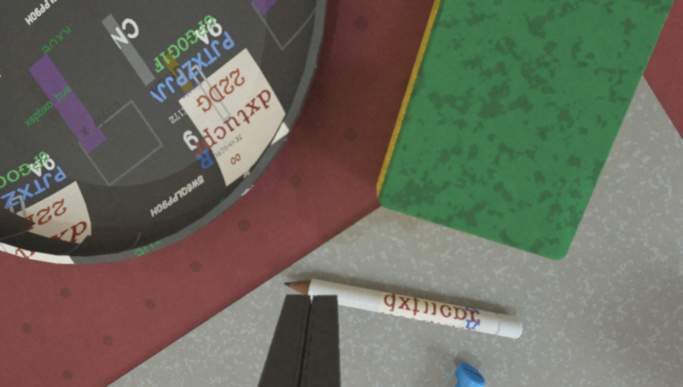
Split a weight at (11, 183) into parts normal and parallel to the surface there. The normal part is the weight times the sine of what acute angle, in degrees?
63 degrees
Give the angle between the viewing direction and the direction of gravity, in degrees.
9 degrees
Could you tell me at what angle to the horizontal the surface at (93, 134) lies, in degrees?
0 degrees
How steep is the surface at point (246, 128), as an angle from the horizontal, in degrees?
21 degrees
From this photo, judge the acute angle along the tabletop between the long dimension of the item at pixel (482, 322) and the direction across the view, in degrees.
9 degrees
